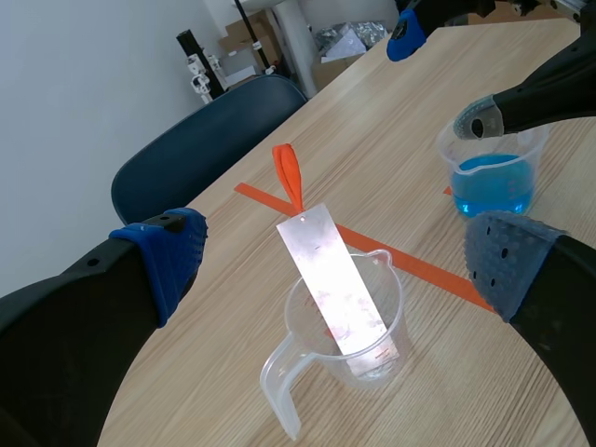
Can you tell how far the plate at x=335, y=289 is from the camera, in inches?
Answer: 11.9
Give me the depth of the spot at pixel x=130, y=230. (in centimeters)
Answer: 9.2
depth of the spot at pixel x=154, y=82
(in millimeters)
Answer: 1663
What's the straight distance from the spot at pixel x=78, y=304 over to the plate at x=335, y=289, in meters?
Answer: 0.244
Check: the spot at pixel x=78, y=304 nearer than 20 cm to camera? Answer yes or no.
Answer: yes
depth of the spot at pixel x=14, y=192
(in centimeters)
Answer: 123.9
